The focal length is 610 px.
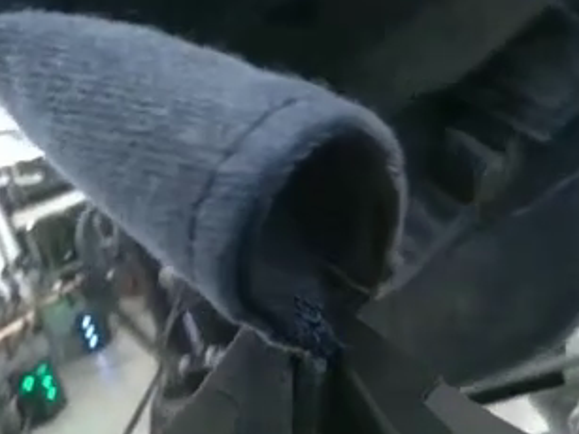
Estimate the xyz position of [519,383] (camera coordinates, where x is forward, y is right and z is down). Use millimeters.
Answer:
(1120, 407, 298)

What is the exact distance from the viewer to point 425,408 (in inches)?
2.71

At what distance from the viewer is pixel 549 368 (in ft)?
3.649

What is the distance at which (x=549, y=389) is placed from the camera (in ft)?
3.767

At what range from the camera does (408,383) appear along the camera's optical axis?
0.075 metres

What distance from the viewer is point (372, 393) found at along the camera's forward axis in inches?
2.87

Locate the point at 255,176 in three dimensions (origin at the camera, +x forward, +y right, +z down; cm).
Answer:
(7.8, -0.4, -0.5)

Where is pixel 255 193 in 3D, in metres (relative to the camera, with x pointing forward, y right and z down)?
(0.078, -0.004, -0.003)

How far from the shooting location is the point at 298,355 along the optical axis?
0.288 ft

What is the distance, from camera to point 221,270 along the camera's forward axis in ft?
0.271

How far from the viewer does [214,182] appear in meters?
0.080

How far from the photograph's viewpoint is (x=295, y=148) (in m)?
0.080
